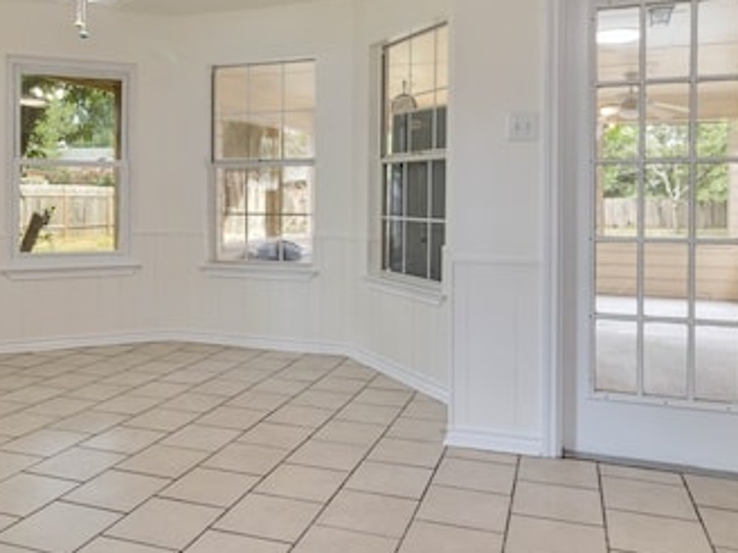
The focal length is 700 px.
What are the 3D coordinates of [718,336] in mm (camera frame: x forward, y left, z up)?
(3028, -1426, -234)

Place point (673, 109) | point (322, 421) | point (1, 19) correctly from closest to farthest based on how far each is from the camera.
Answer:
point (673, 109), point (322, 421), point (1, 19)

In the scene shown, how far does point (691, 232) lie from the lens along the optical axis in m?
3.02

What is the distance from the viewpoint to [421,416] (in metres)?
3.70

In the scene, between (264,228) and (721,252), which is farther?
(264,228)

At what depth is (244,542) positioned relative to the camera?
2310 millimetres

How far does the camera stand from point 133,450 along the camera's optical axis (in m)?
3.07

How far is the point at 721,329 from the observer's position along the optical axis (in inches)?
119

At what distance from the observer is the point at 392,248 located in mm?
4661

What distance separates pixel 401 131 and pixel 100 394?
2.44 m

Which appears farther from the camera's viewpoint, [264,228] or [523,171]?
[264,228]

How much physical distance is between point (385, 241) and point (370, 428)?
1572mm

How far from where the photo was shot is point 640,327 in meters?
3.12

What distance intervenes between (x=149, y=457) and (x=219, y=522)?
0.71 meters

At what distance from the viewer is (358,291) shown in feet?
16.0

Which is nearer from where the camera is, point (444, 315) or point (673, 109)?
point (673, 109)

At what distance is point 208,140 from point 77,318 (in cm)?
166

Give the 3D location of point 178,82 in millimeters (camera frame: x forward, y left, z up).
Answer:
(5193, 1480, 1511)

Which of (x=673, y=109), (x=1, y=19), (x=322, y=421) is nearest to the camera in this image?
(x=673, y=109)

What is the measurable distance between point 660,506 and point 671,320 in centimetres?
77

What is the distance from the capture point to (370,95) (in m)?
4.65

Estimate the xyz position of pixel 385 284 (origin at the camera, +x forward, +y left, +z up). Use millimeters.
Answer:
(4527, -95, -41)

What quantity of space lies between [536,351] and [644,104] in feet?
3.80
